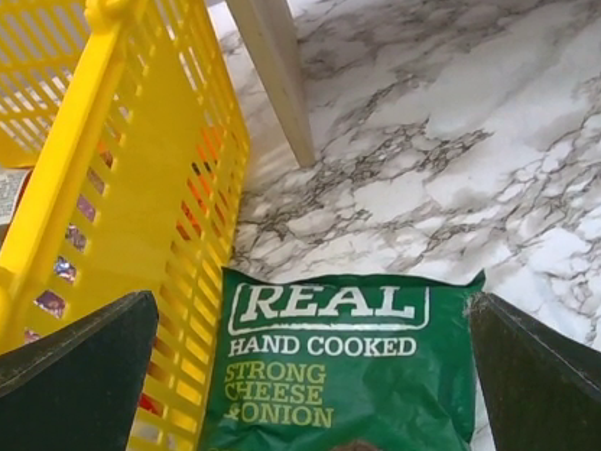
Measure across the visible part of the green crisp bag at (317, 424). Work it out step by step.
Actual size ≈ 16.4 cm
Endpoints: (206, 422), (473, 428)
Size in the image = √((473 - 206)² + (428 - 422)²) = 267 px
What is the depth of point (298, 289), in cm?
38.9
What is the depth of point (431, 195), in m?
0.45
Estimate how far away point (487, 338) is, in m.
0.14
